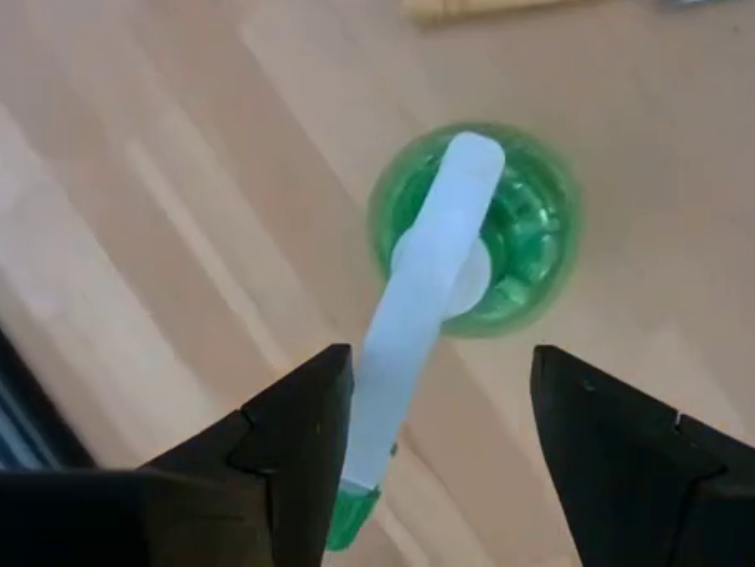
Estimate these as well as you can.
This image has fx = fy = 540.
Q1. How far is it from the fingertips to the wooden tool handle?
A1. Approx. 0.191 m

